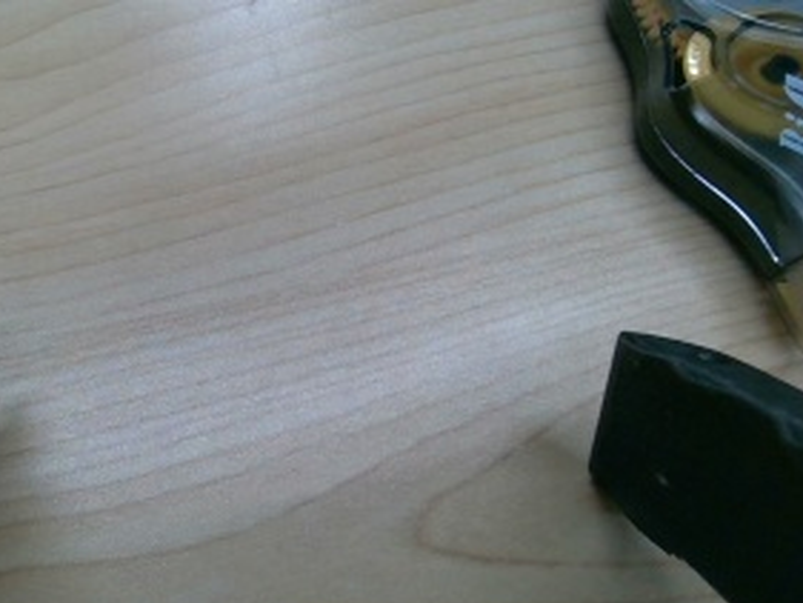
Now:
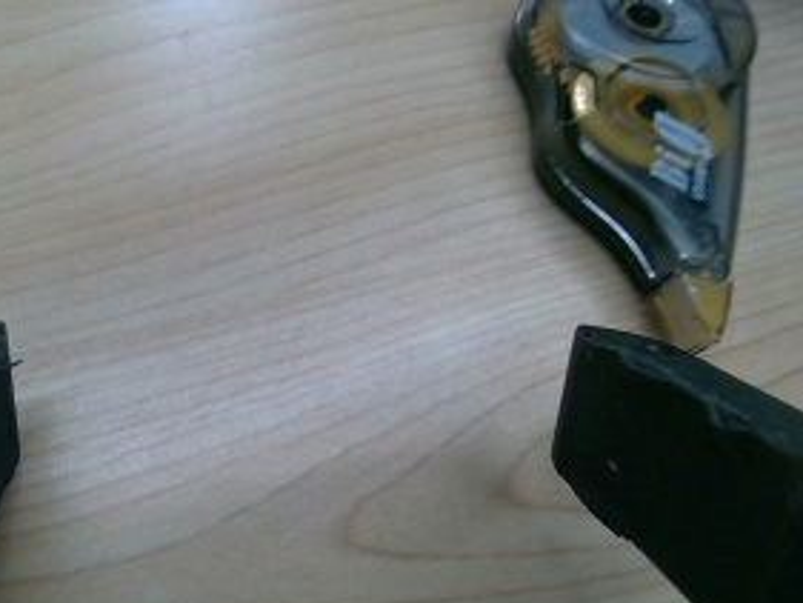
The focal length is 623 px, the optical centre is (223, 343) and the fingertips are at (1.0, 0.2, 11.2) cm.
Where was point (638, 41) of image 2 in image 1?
out of view
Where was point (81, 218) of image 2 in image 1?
[142, 192]
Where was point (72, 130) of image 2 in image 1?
[135, 101]
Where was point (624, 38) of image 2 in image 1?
out of view
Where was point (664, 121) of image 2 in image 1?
[796, 85]
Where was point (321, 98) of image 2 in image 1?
[398, 67]
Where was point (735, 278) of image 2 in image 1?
out of view
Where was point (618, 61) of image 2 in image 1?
[741, 17]
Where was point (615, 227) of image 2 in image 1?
[732, 205]
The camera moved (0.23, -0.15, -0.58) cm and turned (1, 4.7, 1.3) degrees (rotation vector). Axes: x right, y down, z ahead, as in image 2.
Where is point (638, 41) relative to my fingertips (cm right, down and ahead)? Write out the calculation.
In image 1: out of view, so can't triangulate
Depth by eye ~ 13.3 cm
Right of the camera ~ 9.0 cm
Down from the camera ~ -6.5 cm
From the fingertips = (right, down, depth) - fingertips = (9.0, -6.5, 13.3) - (1.0, 0.2, 11.2) = (8.0, -6.7, 2.1) cm
Between the fingers? no
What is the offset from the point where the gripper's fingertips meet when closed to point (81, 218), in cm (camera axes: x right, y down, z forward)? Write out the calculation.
In image 1: (142, 192)
Lens distortion: small
Without the rotation = (142, 192) rotated by (-1, -4.7, -1.3) degrees = (86, 204)
Parallax in y = 204 - 218 = -14 px
Pixels from centre = 204 - 343 = -139 px
Depth = (focal length * move down - pixels from centre * move ahead) / parallax = (623 * (-0.15) - (-139) * (-0.58)) / (-14) = (-93.45 - 80.62) / (-14) = -174.07 / (-14) = 12.4 cm
Right of the camera = (x - centre x) * depth / focal length = (81 - 223) * 12.4 / 623 = -2.8 cm
Down from the camera = (y - centre y) * depth / focal length = (218 - 343) * 12.4 / 623 = -2.5 cm
From the fingertips = (right, down, depth) - fingertips = (-2.8, -2.5, 12.4) - (1.0, 0.2, 11.2) = (-3.8, -2.7, 1.2) cm
Between the fingers? no
